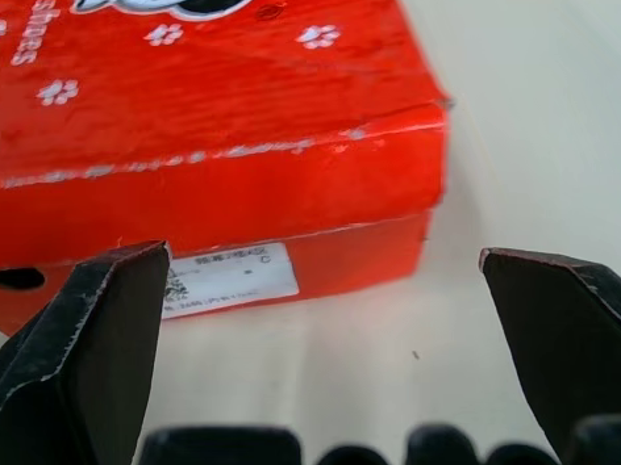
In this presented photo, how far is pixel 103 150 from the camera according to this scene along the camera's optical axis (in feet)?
0.425

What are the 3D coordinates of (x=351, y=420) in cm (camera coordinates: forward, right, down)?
(15.7, 1.2, 5.7)

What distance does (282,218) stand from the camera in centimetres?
14.2

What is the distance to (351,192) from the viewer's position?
13.9cm

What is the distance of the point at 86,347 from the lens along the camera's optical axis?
6.2 cm

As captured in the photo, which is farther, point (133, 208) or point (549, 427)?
point (133, 208)

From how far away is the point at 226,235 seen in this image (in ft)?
0.473

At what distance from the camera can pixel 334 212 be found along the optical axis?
0.470 feet

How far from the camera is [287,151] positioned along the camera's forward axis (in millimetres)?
128

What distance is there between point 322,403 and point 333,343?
2.1 cm

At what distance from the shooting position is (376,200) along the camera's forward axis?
0.143 m

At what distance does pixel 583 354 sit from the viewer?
2.93 inches

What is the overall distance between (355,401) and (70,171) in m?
0.105

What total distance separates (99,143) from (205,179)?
0.030 meters

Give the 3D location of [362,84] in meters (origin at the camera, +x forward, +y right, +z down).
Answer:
(0.140, 0.014, -0.040)

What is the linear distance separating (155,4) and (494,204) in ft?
0.460

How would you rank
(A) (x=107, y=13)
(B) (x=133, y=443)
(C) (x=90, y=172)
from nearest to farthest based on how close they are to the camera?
(B) (x=133, y=443)
(C) (x=90, y=172)
(A) (x=107, y=13)

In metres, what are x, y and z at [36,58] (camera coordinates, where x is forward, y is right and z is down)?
(0.159, -0.086, -0.055)

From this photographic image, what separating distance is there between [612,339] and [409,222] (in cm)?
8.7

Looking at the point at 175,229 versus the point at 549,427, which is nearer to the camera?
the point at 549,427

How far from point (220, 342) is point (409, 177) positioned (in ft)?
0.275

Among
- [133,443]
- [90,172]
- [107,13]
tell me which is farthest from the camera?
[107,13]

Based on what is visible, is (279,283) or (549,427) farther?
(279,283)
